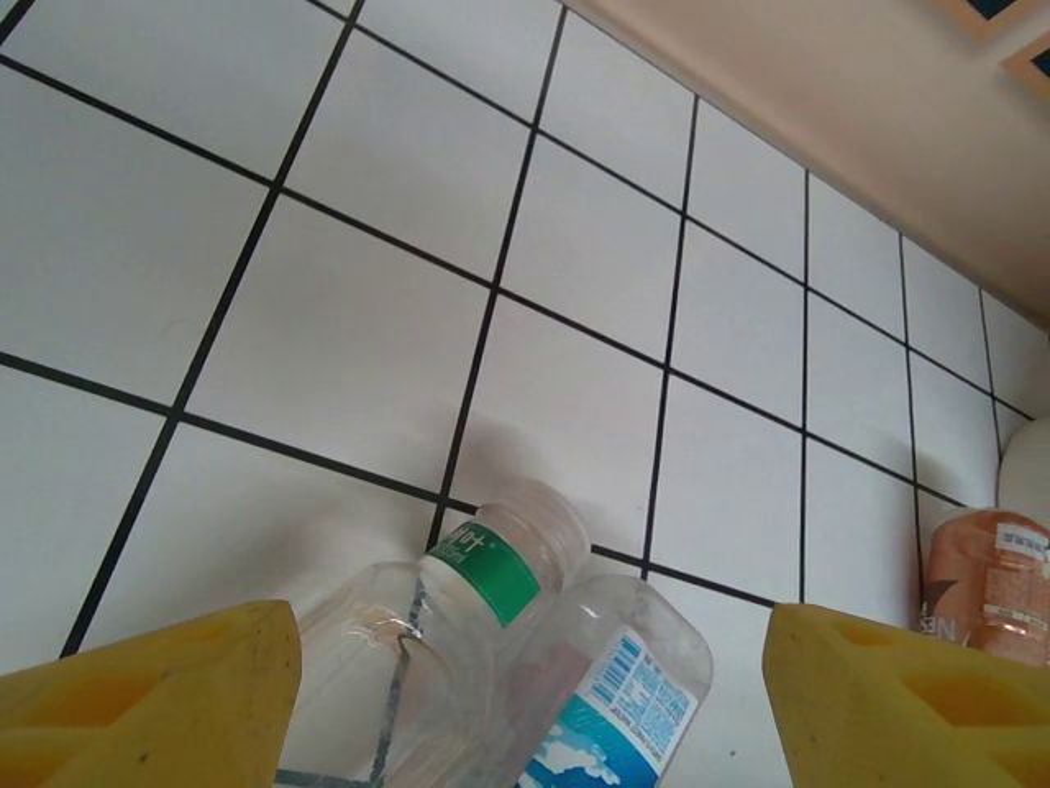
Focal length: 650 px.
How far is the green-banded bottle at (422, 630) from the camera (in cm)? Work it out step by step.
Physical size ≈ 5.5 cm
Edge pixels: (343, 584), (496, 674)
Apparent size = √((496 − 343)² + (674 − 584)²) = 178 px
Distance from the camera = focal length × physical size / apparent size = 650 × 5.5 / 178 = 20.1 cm
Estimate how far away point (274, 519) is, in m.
0.223
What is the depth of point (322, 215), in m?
0.264
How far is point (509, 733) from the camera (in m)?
0.197
